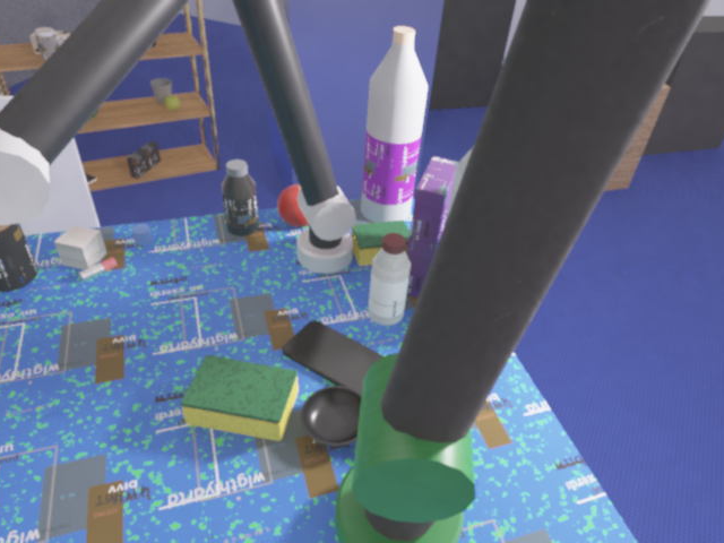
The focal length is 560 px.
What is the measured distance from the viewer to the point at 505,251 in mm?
301

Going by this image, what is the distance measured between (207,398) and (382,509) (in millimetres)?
260

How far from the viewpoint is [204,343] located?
74.5cm

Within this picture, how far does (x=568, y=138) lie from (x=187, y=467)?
52.7 cm

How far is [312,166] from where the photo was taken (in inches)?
29.54

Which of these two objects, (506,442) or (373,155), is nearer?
(506,442)

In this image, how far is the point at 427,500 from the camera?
0.444 m

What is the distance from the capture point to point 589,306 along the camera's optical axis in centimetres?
218.9

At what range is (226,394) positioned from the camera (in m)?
0.637

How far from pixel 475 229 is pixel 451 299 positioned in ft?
0.169

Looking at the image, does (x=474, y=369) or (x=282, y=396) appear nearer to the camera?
(x=474, y=369)

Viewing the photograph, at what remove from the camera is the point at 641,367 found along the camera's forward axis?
1958 mm

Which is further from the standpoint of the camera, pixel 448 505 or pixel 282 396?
pixel 282 396

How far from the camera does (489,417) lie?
2.223 ft

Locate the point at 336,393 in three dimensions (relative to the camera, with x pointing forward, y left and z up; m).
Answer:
(0.676, 0.030, -0.145)

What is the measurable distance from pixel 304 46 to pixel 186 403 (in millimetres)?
1720

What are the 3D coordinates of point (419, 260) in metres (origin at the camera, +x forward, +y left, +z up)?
(0.790, -0.081, 0.015)
